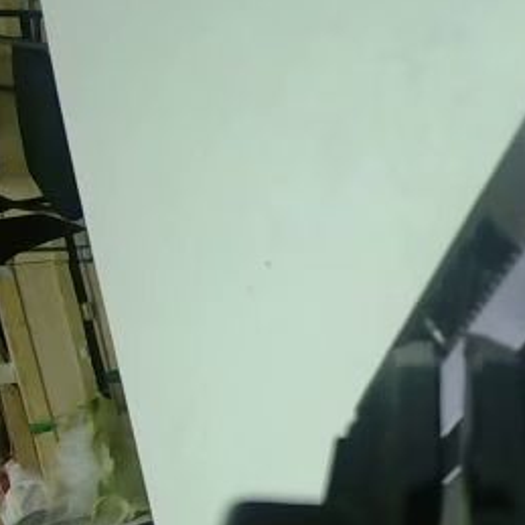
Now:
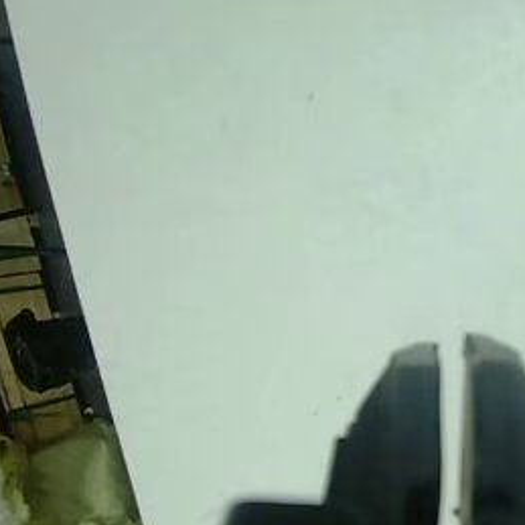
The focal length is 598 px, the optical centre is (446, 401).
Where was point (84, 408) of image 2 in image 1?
hidden
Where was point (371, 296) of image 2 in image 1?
[293, 107]
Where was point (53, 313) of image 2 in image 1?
hidden
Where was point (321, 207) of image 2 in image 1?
[244, 0]
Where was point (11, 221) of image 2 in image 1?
hidden
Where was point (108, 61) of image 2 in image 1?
out of view
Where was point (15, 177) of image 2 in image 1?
hidden
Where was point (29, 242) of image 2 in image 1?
hidden
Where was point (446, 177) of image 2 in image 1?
out of view
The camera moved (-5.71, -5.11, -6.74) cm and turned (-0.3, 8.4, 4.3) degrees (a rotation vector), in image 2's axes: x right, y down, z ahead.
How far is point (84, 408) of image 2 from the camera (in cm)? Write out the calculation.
Same point in image 1: hidden, so can't triangulate
Depth by eye ≈ 239.6 cm
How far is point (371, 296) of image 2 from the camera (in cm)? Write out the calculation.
Same point in image 1: (293, 107)
Lens distortion: small
With the camera's turn undone = (293, 107) rotated by (0.3, -8.4, -4.3) degrees = (171, 104)
Disparity in x = 171 - 371 = -200 px
Pixels from centre = 171 - 446 = -275 px
Depth = (focal length · move right - pixels from centre · move ahead) / disparity = (598 · (-5.71) - (-275) · (-6.74)) / (-200) = (-3414.58 - 1853.5) / (-200) = -5268.08 / (-200) = 26.3 cm
